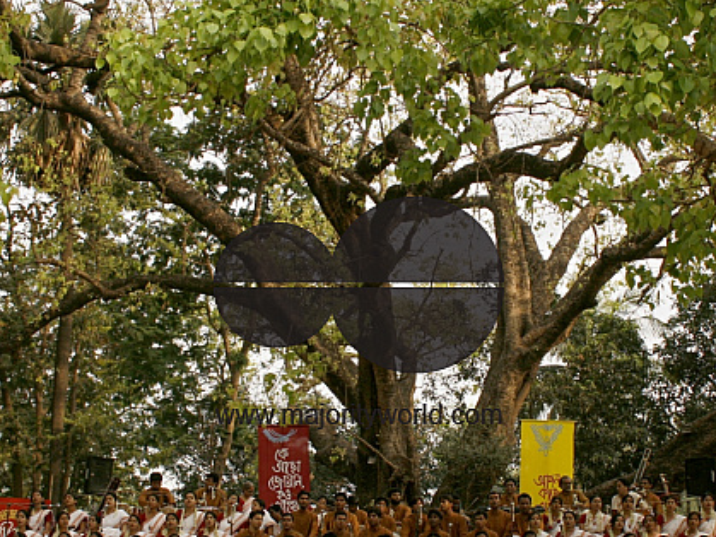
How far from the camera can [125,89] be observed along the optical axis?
33.1 ft

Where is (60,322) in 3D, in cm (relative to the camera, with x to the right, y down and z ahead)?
(-551, 100, 2000)

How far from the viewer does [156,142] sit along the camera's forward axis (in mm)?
22015

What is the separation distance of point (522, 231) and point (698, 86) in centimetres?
934

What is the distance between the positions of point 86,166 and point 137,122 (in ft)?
34.5

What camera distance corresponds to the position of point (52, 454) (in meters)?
19.9

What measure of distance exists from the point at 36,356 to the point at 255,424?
180 inches

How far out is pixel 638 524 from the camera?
12.2 m

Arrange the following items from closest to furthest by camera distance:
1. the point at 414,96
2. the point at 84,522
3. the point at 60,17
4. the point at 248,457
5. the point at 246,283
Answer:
the point at 414,96 < the point at 84,522 < the point at 246,283 < the point at 60,17 < the point at 248,457

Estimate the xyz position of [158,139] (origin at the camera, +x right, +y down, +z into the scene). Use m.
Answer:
(-4.06, -2.62, 22.06)

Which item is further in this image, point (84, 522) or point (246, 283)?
point (246, 283)

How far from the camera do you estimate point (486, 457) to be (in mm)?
14889

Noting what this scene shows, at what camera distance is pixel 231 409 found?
1907 centimetres

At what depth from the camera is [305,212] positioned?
19.7 meters

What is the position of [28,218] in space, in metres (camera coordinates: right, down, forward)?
(-5.98, -0.91, 19.64)

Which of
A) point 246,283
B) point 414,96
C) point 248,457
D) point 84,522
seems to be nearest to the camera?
point 414,96

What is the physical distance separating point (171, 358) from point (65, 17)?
6.95 metres

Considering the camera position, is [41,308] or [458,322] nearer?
[458,322]

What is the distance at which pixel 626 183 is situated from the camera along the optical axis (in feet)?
33.0

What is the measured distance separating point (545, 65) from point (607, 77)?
172 centimetres

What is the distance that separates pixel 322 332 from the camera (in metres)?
16.1

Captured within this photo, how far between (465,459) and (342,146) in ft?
16.1

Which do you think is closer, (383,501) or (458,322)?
(383,501)
